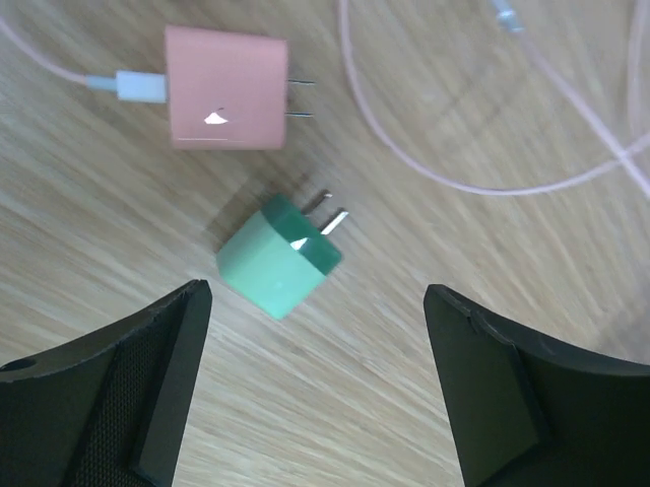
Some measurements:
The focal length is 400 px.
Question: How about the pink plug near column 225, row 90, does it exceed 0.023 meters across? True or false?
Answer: true

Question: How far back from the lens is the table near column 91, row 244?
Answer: It's 17.0 centimeters away.

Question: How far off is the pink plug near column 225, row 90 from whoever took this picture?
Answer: Roughly 14.1 centimeters from the viewpoint.

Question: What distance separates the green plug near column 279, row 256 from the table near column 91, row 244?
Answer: I get 8.1 centimeters.

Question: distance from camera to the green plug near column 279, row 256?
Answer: It's 16.8 centimeters away.

